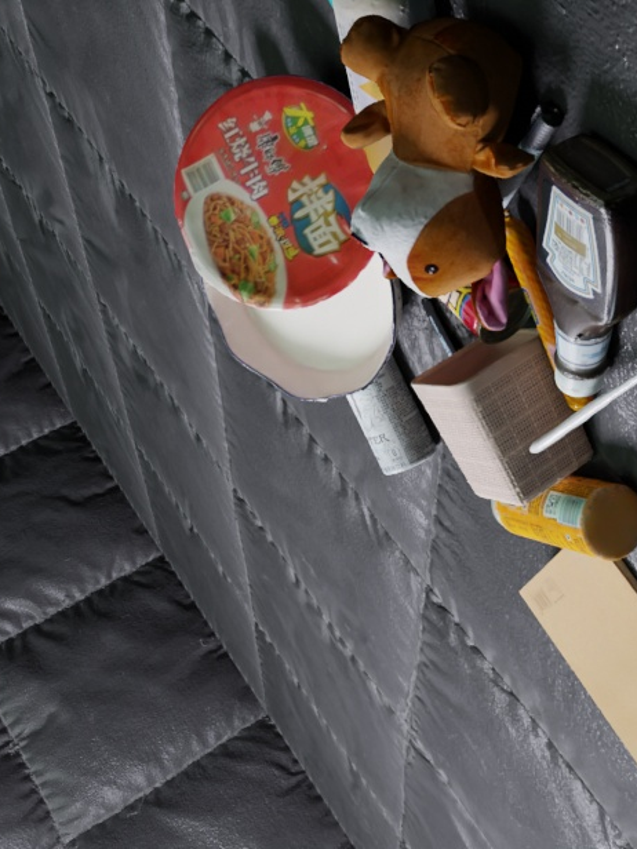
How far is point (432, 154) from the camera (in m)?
0.768
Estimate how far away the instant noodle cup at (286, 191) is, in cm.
106.0
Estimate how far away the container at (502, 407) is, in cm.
97.4
